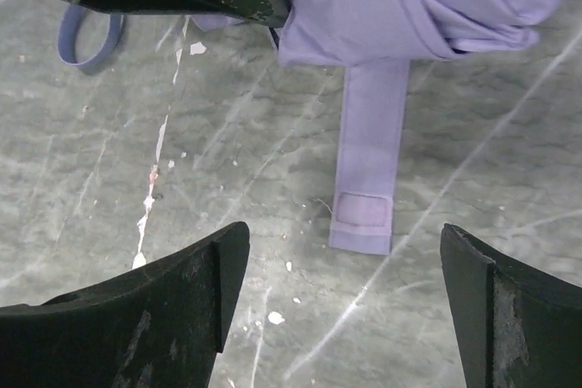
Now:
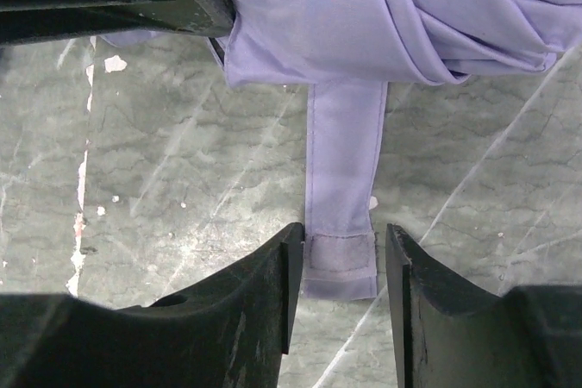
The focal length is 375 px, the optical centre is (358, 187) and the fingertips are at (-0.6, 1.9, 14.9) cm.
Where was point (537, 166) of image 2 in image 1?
[537, 148]
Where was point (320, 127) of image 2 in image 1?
[352, 105]
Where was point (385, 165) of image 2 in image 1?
[403, 139]
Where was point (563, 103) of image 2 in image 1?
[562, 93]
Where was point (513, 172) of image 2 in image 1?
[515, 152]
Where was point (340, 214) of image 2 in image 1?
[364, 177]
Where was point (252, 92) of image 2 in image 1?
[298, 74]
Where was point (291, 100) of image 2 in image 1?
[329, 81]
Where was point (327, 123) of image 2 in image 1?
[358, 102]
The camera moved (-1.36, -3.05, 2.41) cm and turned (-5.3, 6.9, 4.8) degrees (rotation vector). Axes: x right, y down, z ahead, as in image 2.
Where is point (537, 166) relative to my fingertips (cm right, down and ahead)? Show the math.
Match in image 1: (537, 148)
Lens distortion: small
Without the rotation = (537, 148) rotated by (5.3, -6.9, -4.8) degrees = (481, 103)
Shift in y = 103 - 166 = -63 px
Pixels from centre = 103 - 187 = -84 px
Depth = (focal length × move down - pixels from centre × move ahead) / shift = (375 × (-3.05) - (-84) × 2.41) / (-63) = (-1143.75 - (-202.44)) / (-63) = -941.31 / (-63) = 14.9 cm
Right of the camera = (x - centre x) × depth / focal length = (537 - 358) × 14.9 / 375 = 7.1 cm
Down from the camera = (y - centre y) × depth / focal length = (166 - 187) × 14.9 / 375 = -0.8 cm
Offset = (right, down, depth) - fingertips = (7.1, -0.8, 14.9) - (-0.6, 1.9, 14.9) = (7.7, -2.7, 0.0) cm
Between the fingers? no
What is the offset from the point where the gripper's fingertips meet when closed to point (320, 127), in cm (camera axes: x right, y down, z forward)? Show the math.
Match in image 1: (352, 105)
Lens distortion: small
Without the rotation = (352, 105) rotated by (5.3, -6.9, -4.8) degrees = (297, 69)
Shift in y = 69 - 127 = -58 px
Pixels from centre = 69 - 187 = -118 px
Depth = (focal length × move down - pixels from centre × move ahead) / shift = (375 × (-3.05) - (-118) × 2.41) / (-58) = (-1143.75 - (-284.38)) / (-58) = -859.37 / (-58) = 14.8 cm
Right of the camera = (x - centre x) × depth / focal length = (320 - 358) × 14.8 / 375 = -1.5 cm
Down from the camera = (y - centre y) × depth / focal length = (127 - 187) × 14.8 / 375 = -2.4 cm
Offset = (right, down, depth) - fingertips = (-1.5, -2.4, 14.8) - (-0.6, 1.9, 14.9) = (-0.9, -4.3, -0.1) cm
Between the fingers? no
